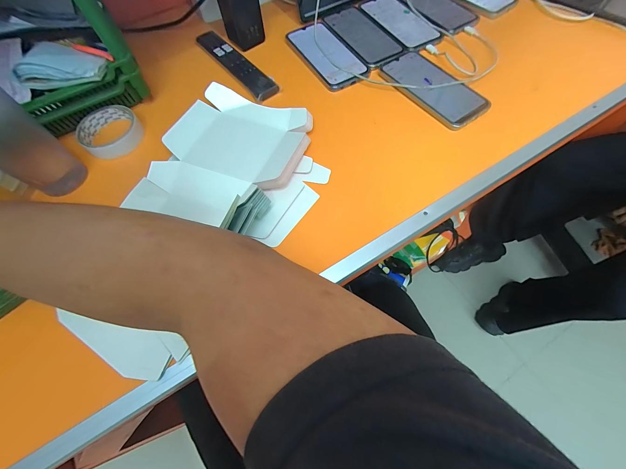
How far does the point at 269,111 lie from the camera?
0.398 metres

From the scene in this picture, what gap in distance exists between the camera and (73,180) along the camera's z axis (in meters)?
0.385

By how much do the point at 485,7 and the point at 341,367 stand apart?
71.9cm

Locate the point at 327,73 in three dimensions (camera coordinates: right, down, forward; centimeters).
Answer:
(2.4, -26.8, 44.6)

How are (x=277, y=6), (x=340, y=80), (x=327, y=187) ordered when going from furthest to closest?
(x=277, y=6) → (x=340, y=80) → (x=327, y=187)

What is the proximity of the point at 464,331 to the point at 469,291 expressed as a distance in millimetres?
160

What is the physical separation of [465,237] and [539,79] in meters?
0.674

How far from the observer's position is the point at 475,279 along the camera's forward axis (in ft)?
3.626

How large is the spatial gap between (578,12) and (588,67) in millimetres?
166

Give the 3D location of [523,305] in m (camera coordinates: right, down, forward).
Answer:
(0.753, 0.255, 0.958)

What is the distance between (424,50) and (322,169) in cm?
31.1

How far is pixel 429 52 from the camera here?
46.6 cm

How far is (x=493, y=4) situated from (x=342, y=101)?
39.5 cm

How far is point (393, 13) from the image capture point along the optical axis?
0.515 meters

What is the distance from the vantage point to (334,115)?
41.1 centimetres

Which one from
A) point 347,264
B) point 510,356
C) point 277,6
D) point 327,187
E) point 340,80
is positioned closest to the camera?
point 347,264

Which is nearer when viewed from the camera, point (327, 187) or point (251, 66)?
point (327, 187)

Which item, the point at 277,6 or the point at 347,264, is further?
the point at 277,6

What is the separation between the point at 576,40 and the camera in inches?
18.01

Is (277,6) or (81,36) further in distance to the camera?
(277,6)

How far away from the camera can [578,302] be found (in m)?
0.816

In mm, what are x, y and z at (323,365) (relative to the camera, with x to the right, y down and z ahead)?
(4, 54, 110)

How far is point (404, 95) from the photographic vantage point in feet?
1.366
